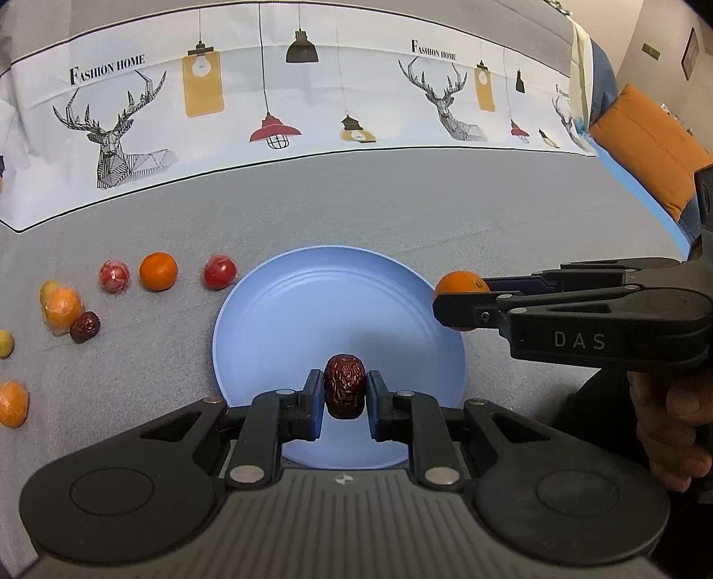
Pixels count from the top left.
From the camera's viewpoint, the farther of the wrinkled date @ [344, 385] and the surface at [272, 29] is the surface at [272, 29].
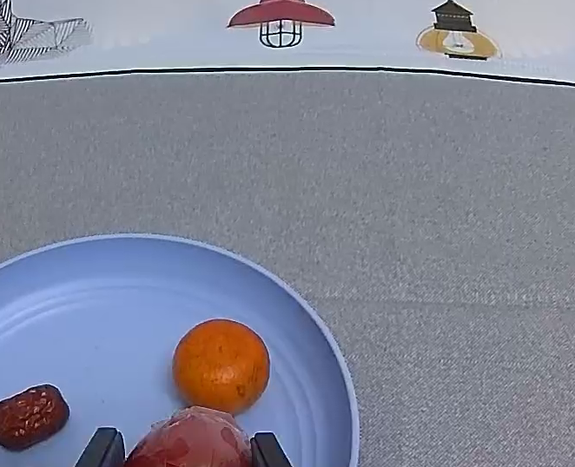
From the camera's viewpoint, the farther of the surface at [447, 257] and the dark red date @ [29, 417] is the surface at [447, 257].
